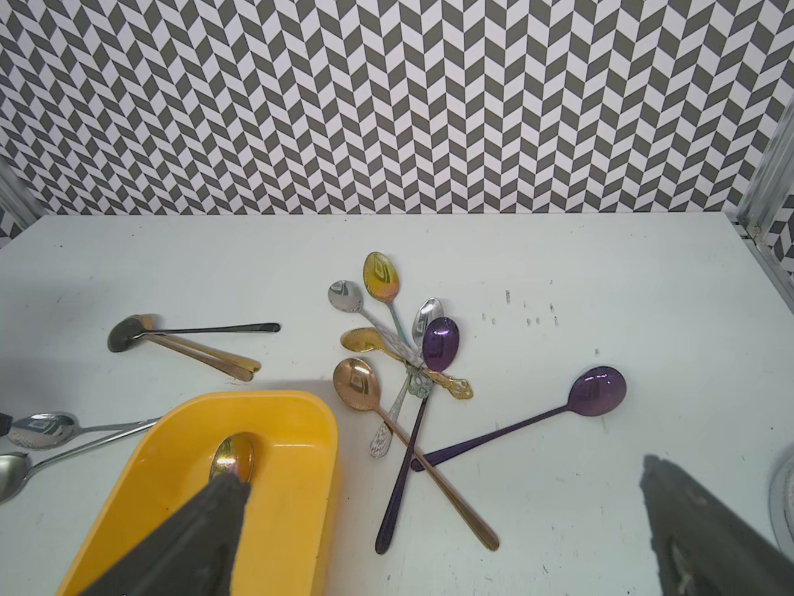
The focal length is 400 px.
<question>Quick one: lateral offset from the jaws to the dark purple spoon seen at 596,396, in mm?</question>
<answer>167 millimeters right, more or less.</answer>
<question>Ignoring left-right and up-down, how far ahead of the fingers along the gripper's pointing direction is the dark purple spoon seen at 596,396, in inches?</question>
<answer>8.8 inches in the pointing direction.</answer>
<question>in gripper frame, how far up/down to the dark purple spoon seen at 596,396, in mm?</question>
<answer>Go 199 millimeters down.</answer>
